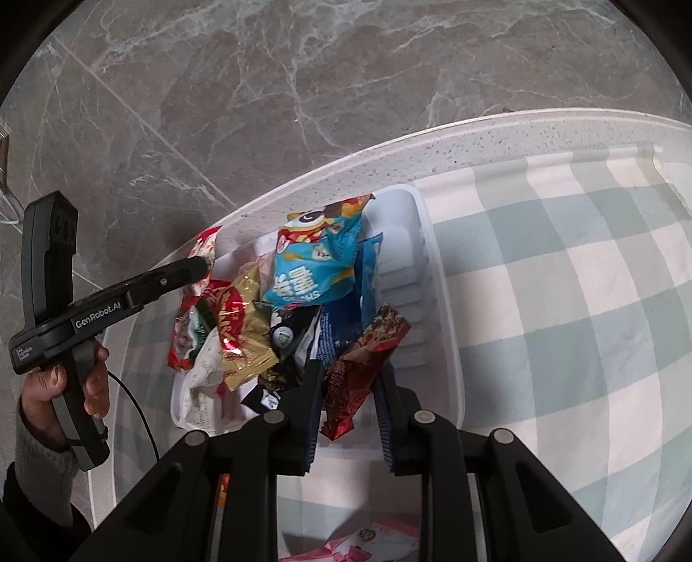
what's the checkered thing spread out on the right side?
a checked tablecloth
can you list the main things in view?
snack packets, a white plastic tray, a checked cloth, grippers, a hand, a grey marble-look surface
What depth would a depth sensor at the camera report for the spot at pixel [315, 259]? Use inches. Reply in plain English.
The distance between the lens and the spot at pixel [315, 259] is 5.8 inches.
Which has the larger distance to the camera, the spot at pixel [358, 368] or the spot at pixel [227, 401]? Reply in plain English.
Of the pair the spot at pixel [358, 368] and the spot at pixel [227, 401], the one farther out is the spot at pixel [227, 401].
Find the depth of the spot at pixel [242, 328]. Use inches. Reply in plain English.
The spot at pixel [242, 328] sits 6.5 inches from the camera.
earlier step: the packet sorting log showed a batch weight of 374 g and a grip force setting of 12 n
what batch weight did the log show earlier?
374 g
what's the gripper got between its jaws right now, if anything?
it's holding a dark red, shiny wrapped packet.
